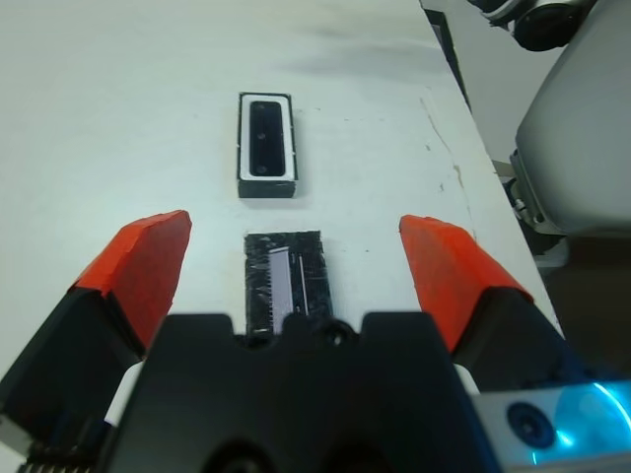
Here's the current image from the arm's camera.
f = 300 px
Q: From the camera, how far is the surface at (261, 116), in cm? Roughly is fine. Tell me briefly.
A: Approximately 26 cm.
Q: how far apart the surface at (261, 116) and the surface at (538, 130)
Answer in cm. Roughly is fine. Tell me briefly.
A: ~26 cm
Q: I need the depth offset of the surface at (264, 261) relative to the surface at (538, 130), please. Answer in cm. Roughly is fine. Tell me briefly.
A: Something like -8 cm.
